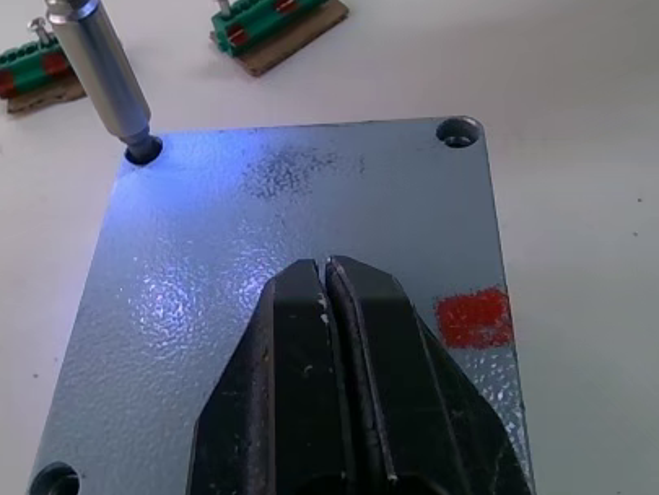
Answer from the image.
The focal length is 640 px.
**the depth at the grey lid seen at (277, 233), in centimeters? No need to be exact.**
11

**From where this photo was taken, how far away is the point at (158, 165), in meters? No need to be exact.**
0.12

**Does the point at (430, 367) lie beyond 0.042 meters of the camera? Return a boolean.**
True

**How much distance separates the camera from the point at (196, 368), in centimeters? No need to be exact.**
10

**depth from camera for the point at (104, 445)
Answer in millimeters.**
93

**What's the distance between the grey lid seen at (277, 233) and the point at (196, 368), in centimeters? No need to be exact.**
3

